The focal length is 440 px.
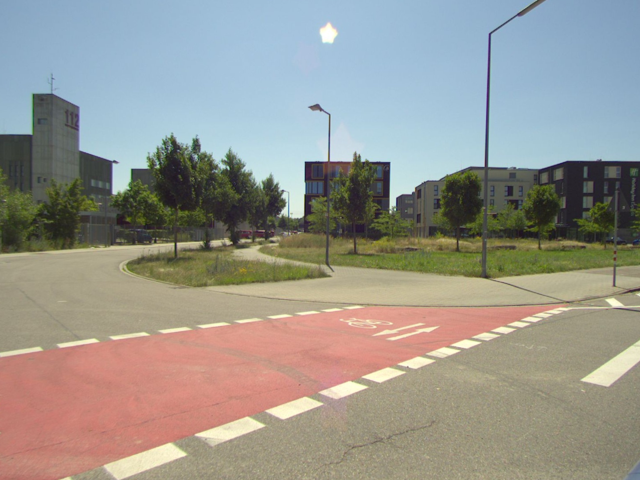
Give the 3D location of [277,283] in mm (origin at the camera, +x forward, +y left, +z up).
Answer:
(13536, 1328, -1294)

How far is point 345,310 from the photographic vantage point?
8.98 m

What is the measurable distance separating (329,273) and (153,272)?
631 centimetres

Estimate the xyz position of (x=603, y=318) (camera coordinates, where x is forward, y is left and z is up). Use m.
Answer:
(8.38, -5.26, -1.41)

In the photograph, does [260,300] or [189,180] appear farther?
[189,180]

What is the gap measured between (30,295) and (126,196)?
132ft

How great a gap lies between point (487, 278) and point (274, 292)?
744 centimetres

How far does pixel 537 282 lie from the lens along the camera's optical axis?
14084 millimetres

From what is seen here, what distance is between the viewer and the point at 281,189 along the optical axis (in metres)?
62.7

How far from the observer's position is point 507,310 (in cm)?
926

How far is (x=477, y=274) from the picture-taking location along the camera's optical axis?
15781mm

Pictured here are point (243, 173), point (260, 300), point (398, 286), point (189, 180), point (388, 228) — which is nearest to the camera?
point (260, 300)

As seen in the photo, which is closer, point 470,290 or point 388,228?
point 470,290

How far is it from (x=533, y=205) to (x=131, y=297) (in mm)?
44140

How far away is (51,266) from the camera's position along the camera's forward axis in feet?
59.2

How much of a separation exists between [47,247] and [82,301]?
25.6m

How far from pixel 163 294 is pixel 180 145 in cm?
1397

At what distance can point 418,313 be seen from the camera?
8.83 m

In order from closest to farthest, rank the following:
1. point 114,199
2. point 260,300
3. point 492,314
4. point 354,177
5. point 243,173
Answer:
1. point 492,314
2. point 260,300
3. point 354,177
4. point 243,173
5. point 114,199

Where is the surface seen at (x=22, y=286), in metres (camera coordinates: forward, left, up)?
(11.61, 8.04, -1.21)

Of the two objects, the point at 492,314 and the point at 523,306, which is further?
the point at 523,306

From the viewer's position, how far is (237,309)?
8854mm

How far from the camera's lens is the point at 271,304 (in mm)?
9589
